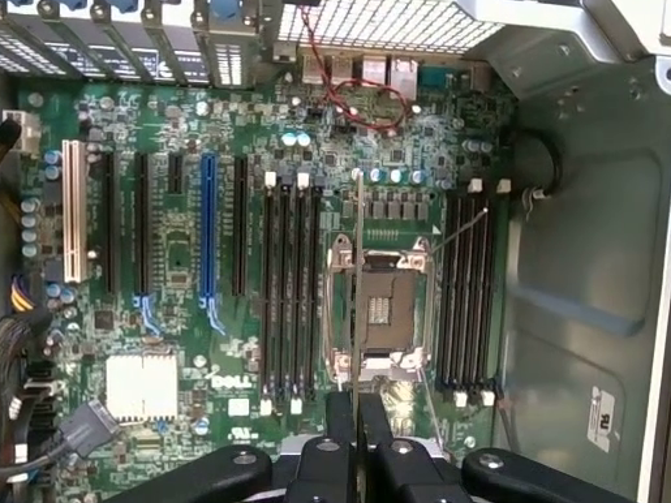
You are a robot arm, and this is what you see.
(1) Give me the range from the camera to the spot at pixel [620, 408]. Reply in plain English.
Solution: Approximately 258 mm.
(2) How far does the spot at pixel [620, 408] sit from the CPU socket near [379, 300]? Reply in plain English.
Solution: Best guess: 157 mm.
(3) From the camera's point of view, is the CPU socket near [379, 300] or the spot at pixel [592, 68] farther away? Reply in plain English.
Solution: That's the CPU socket near [379, 300].
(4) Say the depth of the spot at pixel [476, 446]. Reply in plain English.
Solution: I'd estimate 384 mm.
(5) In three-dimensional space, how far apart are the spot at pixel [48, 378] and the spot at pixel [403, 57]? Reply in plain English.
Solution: Around 309 mm.
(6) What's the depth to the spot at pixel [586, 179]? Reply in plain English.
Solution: Around 291 mm.
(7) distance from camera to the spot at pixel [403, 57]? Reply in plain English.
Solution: The camera is 325 mm from the spot at pixel [403, 57].
